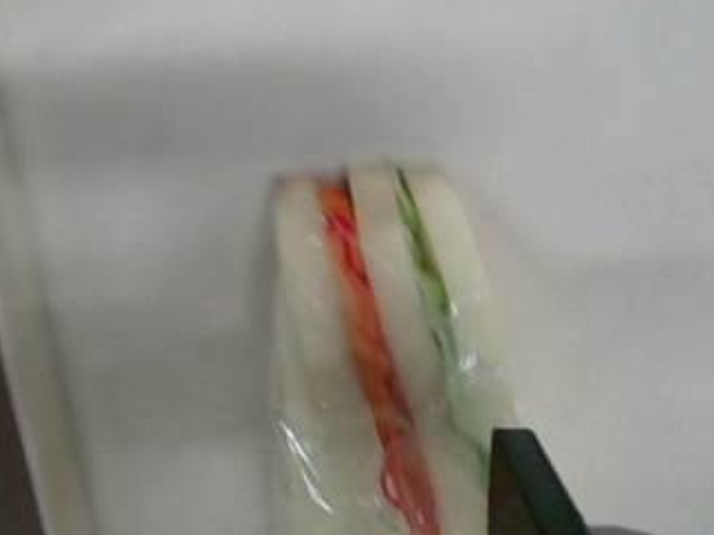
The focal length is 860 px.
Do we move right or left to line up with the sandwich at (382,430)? right
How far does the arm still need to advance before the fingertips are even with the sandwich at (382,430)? 2.6 cm
